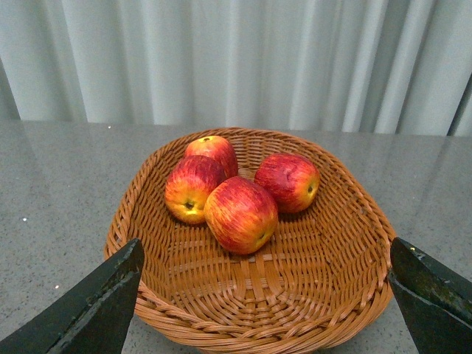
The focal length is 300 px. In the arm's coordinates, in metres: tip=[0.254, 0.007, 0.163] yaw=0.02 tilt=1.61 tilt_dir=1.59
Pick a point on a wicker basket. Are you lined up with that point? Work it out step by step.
Wicker basket: pixel (147, 199)
Going straight down, the gripper lands: below the image
Gap right in the image ≈ -0.098 m
Gap up in the image ≈ 0.186 m
Image right, in the arm's axes = (cos(yaw), sin(yaw)) = (cos(0.02), sin(0.02)) = (1.000, 0.020)
Image up, in the arm's axes = (-sin(yaw), cos(yaw)) = (-0.020, 1.000)
Move = gap right × image right + gap up × image up = -0.098 × (1.000, 0.020) + 0.186 × (-0.020, 1.000) = (-0.102, 0.184) m
Target = tip + move = (0.254, 0.007) + (-0.102, 0.184) = (0.152, 0.191) m
Distance to move = √((-0.102)² + 0.184²) = 0.210 m
Lined up (within 0.02 m)? 0.210 ≥ 0.02, so no
